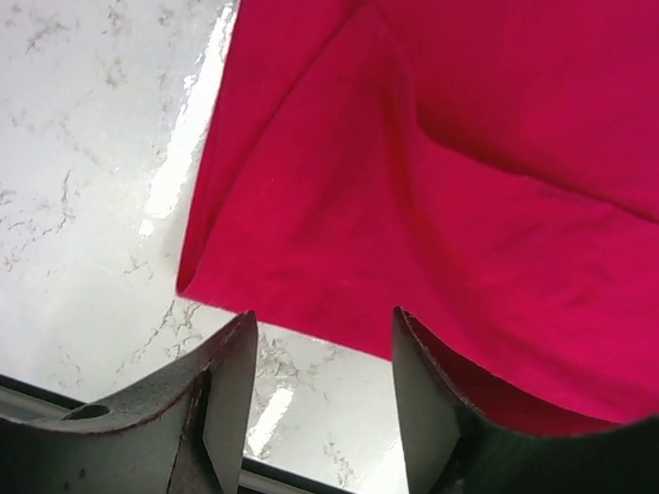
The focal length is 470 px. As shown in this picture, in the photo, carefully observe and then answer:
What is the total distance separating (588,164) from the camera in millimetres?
216

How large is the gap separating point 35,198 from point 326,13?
153 mm

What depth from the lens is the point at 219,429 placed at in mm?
95

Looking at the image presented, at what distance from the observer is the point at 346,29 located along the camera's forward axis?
0.191 metres

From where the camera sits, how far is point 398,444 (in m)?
0.284

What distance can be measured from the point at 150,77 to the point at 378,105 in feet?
0.314

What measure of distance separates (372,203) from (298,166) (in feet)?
0.124

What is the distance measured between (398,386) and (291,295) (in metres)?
0.115

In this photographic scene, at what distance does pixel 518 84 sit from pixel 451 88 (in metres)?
0.029

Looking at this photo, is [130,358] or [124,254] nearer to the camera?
[124,254]

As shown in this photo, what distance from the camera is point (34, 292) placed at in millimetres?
233

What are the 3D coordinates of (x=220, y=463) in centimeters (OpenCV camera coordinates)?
(-2.3, 4.5, 9.7)

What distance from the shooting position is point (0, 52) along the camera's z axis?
7.48 inches

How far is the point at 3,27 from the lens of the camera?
0.612ft

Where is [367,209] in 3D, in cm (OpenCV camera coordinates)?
(1.8, -1.7, 22.1)

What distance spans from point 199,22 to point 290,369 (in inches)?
6.86

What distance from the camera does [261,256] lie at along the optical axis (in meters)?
0.229

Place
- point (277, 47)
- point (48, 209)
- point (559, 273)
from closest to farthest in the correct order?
point (277, 47)
point (48, 209)
point (559, 273)

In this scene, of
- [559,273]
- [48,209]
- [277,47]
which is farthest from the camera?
[559,273]

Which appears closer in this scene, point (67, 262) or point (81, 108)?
point (81, 108)

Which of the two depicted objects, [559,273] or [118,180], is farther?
[559,273]

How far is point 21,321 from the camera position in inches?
9.41

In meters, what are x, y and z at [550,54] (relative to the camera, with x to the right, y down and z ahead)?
(0.092, -0.080, 0.198)
